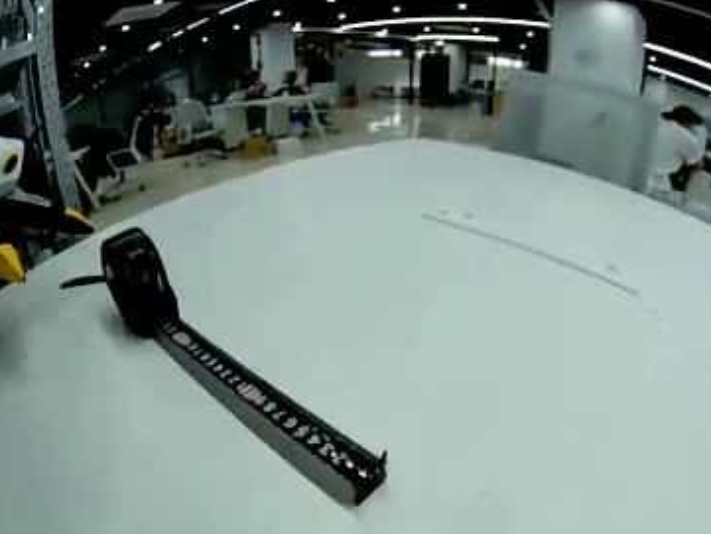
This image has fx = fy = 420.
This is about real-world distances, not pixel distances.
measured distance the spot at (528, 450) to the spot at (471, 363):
0.078 metres
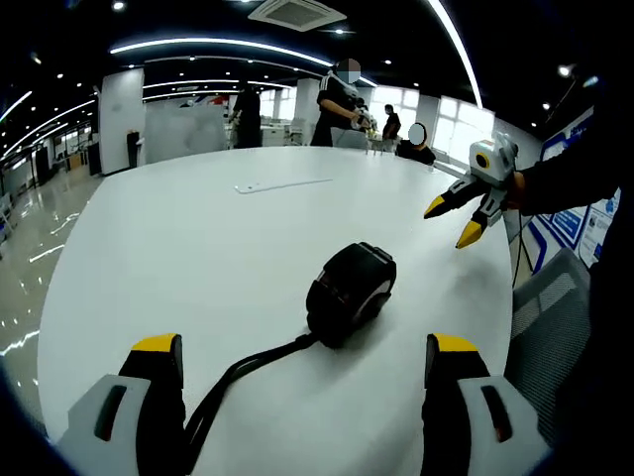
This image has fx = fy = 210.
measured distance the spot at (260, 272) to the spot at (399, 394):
0.206 metres
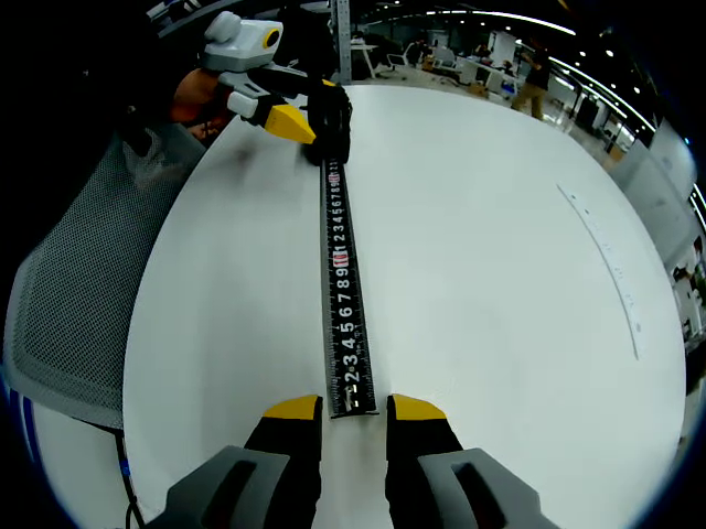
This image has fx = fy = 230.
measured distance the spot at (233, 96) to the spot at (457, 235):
0.238 metres
